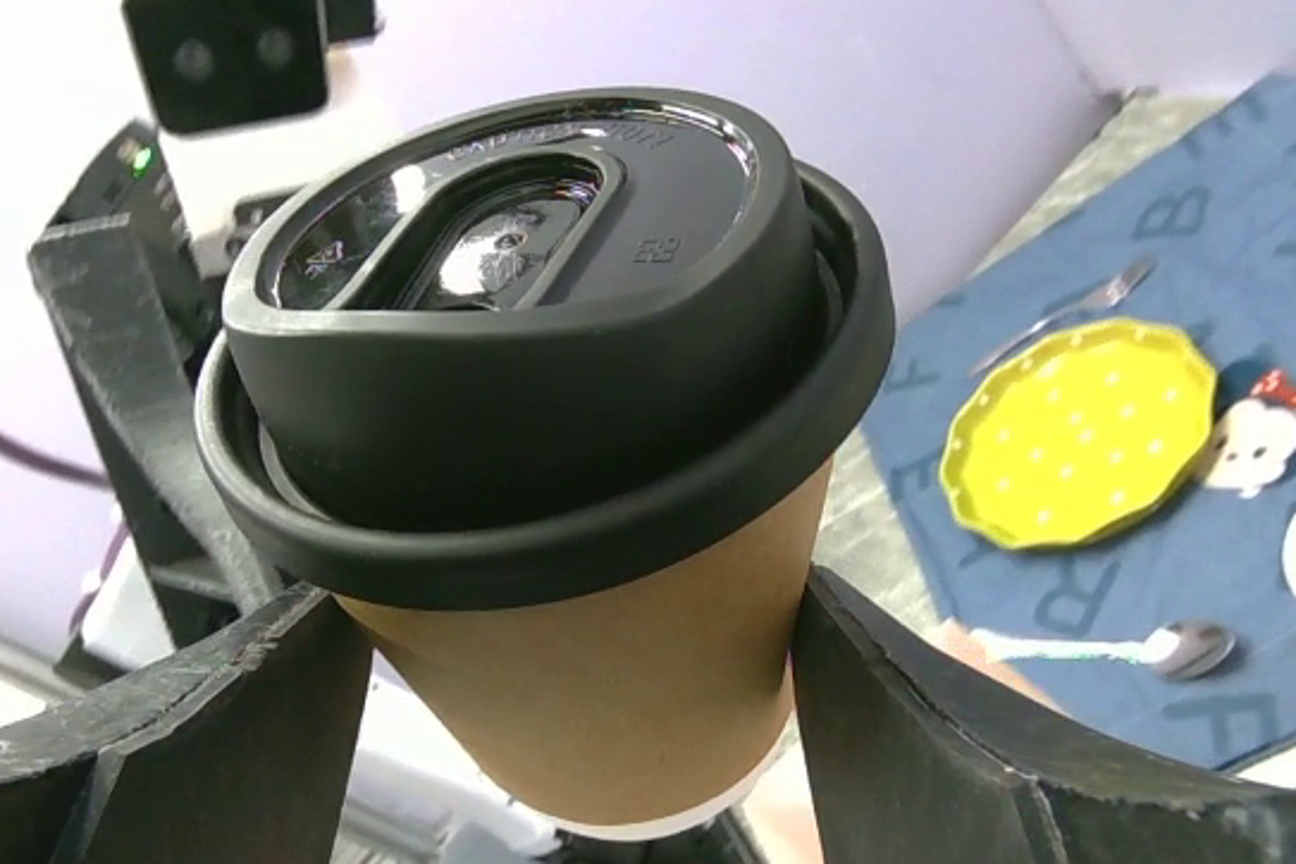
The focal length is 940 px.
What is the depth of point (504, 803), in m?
0.593
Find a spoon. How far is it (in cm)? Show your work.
Location: (1185, 650)
Edge pixels: (986, 650), (1230, 650)
Size in the image = 1230 - 986 = 244 px
Actual size: about 14.8 cm
Depth = focal length * actual size / size in the image = 940 * 14.8 / 244 = 57.0 cm
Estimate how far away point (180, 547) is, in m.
0.210
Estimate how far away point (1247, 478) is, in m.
0.570
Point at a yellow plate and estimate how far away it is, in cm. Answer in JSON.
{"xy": [1080, 435], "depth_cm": 67.8}
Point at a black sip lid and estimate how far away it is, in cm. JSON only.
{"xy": [550, 342], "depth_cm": 8.1}
